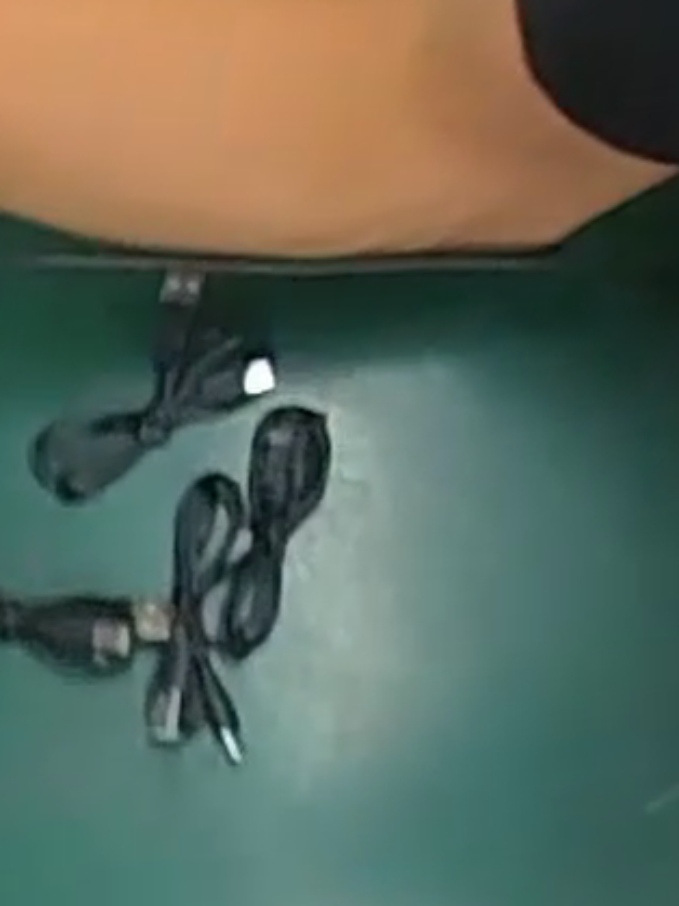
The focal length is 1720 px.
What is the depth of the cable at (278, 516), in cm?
49.5
